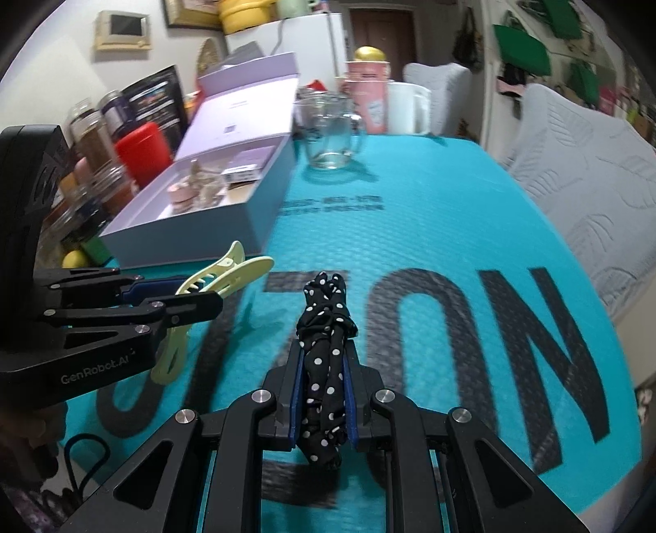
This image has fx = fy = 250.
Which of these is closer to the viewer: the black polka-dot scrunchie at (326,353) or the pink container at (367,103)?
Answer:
The black polka-dot scrunchie
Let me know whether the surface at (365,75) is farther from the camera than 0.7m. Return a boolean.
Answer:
False
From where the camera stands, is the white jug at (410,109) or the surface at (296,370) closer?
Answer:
The surface at (296,370)
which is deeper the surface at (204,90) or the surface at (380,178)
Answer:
The surface at (204,90)
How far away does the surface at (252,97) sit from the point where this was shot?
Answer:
0.387m
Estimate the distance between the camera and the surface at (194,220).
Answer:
0.206m
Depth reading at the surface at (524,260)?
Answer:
0.186m
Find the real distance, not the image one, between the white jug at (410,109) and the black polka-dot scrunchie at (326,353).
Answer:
0.495m
